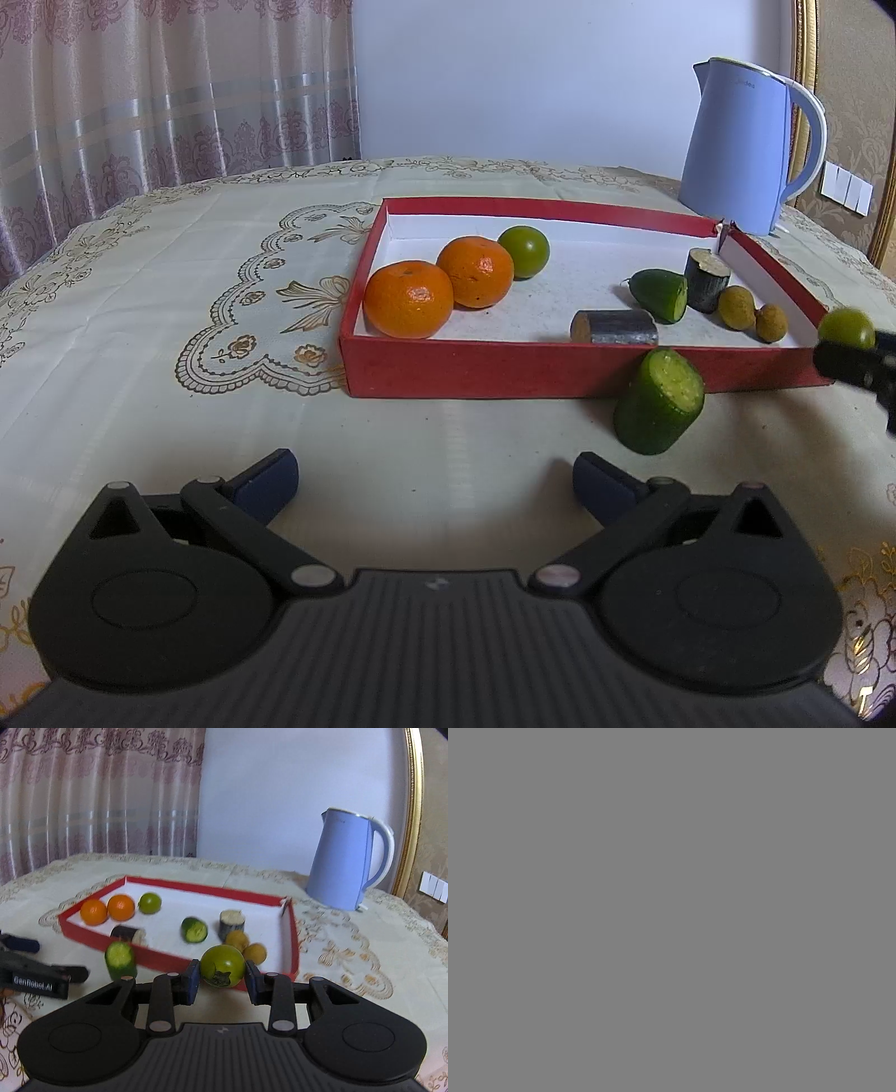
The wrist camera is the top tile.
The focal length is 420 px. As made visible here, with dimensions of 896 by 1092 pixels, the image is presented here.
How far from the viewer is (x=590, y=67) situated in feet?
2.797

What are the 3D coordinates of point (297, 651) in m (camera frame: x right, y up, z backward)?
(-0.018, -0.039, -0.042)

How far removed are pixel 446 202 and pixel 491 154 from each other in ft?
3.034

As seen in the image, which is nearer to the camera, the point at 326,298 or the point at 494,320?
the point at 494,320

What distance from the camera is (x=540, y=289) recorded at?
0.848ft

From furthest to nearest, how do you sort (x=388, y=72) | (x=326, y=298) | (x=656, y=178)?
1. (x=388, y=72)
2. (x=656, y=178)
3. (x=326, y=298)

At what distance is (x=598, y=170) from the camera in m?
0.572

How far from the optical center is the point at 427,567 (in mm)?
123

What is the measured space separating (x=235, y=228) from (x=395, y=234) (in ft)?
0.561

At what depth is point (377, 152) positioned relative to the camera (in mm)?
1208

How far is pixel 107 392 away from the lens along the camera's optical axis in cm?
18.2

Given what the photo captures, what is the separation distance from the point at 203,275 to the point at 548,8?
108.6 centimetres

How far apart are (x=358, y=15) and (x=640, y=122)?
87.7cm

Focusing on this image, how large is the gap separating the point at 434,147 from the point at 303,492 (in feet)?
3.927

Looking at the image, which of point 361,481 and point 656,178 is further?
point 656,178

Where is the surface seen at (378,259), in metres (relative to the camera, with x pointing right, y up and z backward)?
(-0.038, 0.063, -0.268)

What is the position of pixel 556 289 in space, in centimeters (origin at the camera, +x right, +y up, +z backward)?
(7.7, 4.2, -25.9)

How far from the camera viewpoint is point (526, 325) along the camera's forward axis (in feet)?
0.750

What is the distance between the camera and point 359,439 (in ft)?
0.546

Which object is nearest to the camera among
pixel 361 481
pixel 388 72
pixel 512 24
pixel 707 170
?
pixel 361 481

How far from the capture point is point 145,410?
17.3 cm

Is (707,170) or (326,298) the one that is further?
(707,170)

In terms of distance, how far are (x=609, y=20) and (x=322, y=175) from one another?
89.5 cm
